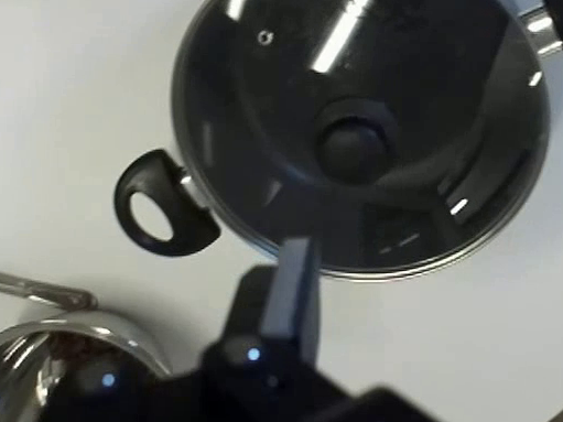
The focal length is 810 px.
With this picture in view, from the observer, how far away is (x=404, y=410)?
0.320 ft

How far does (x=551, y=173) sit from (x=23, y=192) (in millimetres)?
458

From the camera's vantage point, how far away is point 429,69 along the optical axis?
1.636ft

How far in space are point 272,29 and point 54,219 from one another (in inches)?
13.60

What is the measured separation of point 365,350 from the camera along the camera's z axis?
76.9cm

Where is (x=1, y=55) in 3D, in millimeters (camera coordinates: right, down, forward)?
(-221, -125, 675)

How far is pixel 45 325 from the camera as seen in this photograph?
0.72 meters

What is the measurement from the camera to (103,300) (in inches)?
31.58

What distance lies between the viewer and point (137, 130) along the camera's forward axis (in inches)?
27.16

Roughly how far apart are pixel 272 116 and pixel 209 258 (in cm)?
24.3

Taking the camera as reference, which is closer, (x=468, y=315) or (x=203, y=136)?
(x=203, y=136)

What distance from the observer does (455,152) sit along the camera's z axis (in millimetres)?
536

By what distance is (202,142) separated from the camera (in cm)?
56.2

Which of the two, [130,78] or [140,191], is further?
[130,78]

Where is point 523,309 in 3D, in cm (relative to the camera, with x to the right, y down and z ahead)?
(21.7, 8.8, 70.6)

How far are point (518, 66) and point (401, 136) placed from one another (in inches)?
3.49

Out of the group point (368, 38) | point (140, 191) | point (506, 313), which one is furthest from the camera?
point (506, 313)
